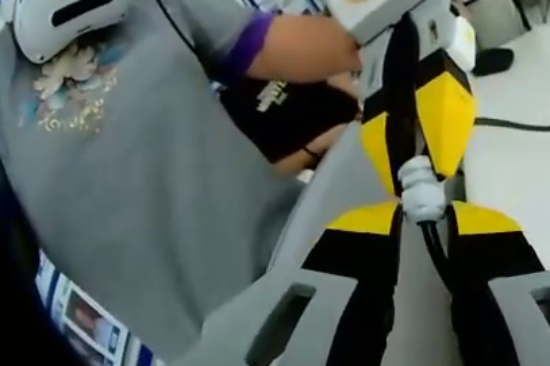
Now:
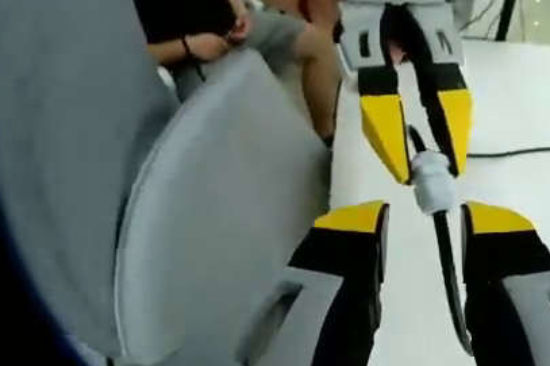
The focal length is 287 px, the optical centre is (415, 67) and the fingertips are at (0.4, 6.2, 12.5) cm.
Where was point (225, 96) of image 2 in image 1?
[335, 170]
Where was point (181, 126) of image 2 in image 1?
[303, 207]
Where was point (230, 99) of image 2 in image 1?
[340, 171]
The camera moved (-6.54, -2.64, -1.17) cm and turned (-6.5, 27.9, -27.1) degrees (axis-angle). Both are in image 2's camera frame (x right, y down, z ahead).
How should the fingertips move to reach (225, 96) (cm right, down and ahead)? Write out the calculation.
In image 1: (335, 170)
Lens distortion: too large to triangulate
Depth by eye ≈ 23.8 cm
Right of the camera ≈ -18.8 cm
Down from the camera ≈ 2.9 cm
Offset = (right, down, depth) − fingertips = (-18.8, 2.9, 23.8) − (0.4, 6.2, 12.5) = (-19.2, -3.3, 11.3) cm
Would closing now pinch that exact spot? no
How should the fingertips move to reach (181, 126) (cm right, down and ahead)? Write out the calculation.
In image 1: (303, 207)
Lens distortion: too large to triangulate
Depth by eye ≈ 18.7 cm
Right of the camera ≈ -20.6 cm
Down from the camera ≈ 5.2 cm
Offset = (right, down, depth) − fingertips = (-20.6, 5.2, 18.7) − (0.4, 6.2, 12.5) = (-21.0, -1.0, 6.2) cm
Would closing now pinch that exact spot? no
